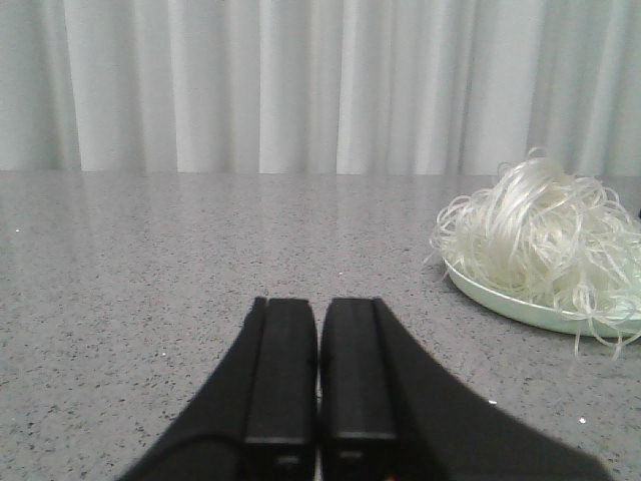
farther one between the plate seen at (501, 301) and the point at (343, 35) = the point at (343, 35)
the point at (552, 257) z distance from camera = 34.2 centimetres
front-most of the point at (237, 423), the point at (483, 232) = the point at (237, 423)
greater camera distance (the point at (58, 20), the point at (425, 457)) = the point at (58, 20)
the point at (27, 439) distance to camera = 23.6 centimetres
true distance the point at (237, 423) to the plate seen at (501, 301) = 30.3 centimetres
